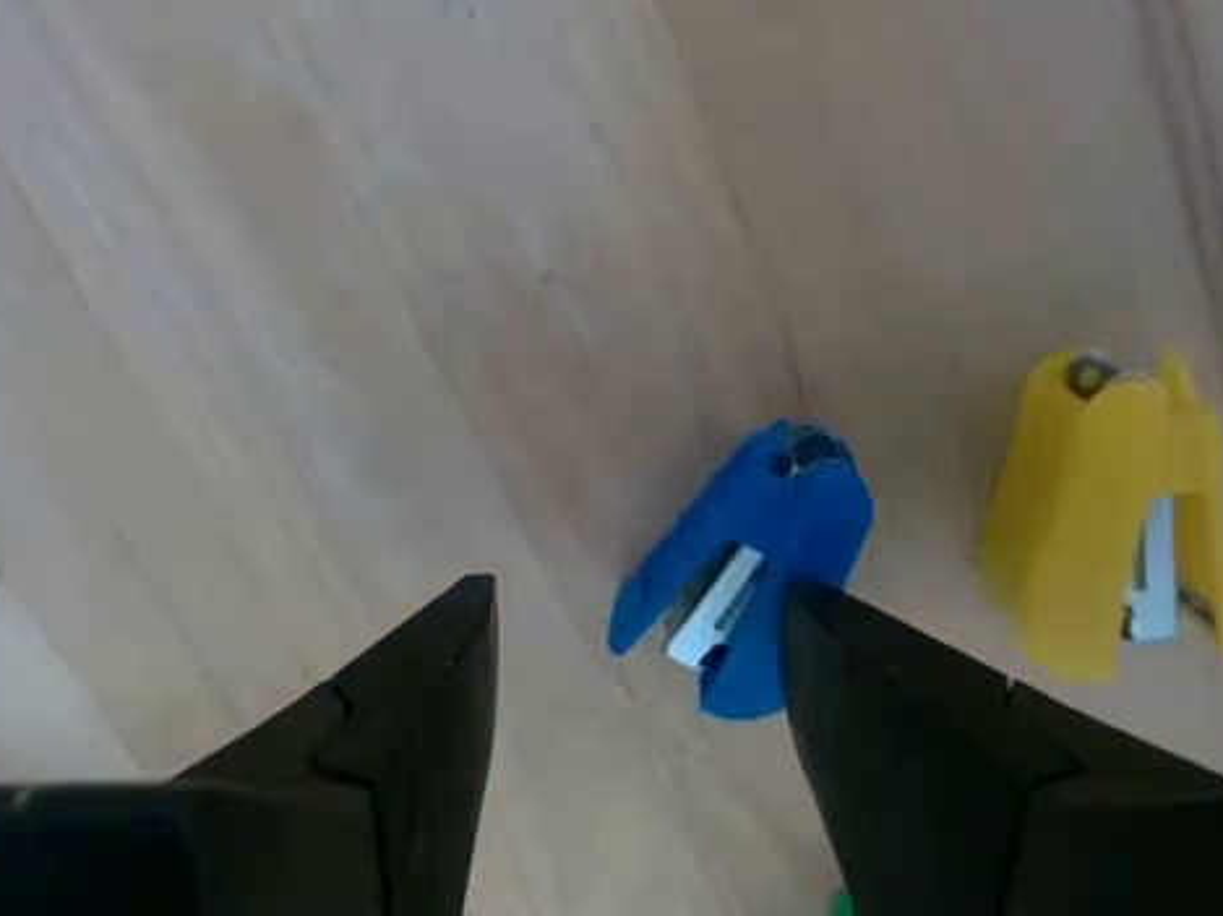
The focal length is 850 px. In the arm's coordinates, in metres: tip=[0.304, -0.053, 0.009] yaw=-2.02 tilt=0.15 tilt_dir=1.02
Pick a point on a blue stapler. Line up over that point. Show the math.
Blue stapler: pixel (744, 575)
Spot straight below the gripper: (637, 566)
Gap right in the image ≈ 0.014 m
Gap up in the image ≈ 0.003 m
Image right, in the arm's axes = (cos(yaw), sin(yaw)) = (cos(-2.02), sin(-2.02)) = (-0.434, -0.901)
Image up, in the arm's axes = (-sin(yaw), cos(yaw)) = (0.901, -0.434)
Move = gap right × image right + gap up × image up = 0.014 × (-0.434, -0.901) + 0.003 × (0.901, -0.434) = (-0.003, -0.014) m
Target = tip + move = (0.304, -0.053) + (-0.003, -0.014) = (0.301, -0.067) m
Distance to move = √((-0.003)² + (-0.014)²) = 0.014 m
Already lined up (within 0.02 m)? 0.014 < 0.02, so yes
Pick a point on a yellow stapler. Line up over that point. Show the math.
Yellow stapler: pixel (1109, 515)
Spot straight below the gripper: (637, 566)
Gap right in the image ≈ 0.055 m
Gap up in the image ≈ 0.015 m
Image right, in the arm's axes = (cos(yaw), sin(yaw)) = (cos(-2.02), sin(-2.02)) = (-0.434, -0.901)
Image up, in the arm's axes = (-sin(yaw), cos(yaw)) = (0.901, -0.434)
Move = gap right × image right + gap up × image up = 0.055 × (-0.434, -0.901) + 0.015 × (0.901, -0.434) = (-0.010, -0.056) m
Target = tip + move = (0.304, -0.053) + (-0.010, -0.056) = (0.294, -0.109) m
Distance to move = √((-0.010)² + (-0.056)²) = 0.057 m
Already lined up (within 0.02 m)? 0.057 ≥ 0.02, so no
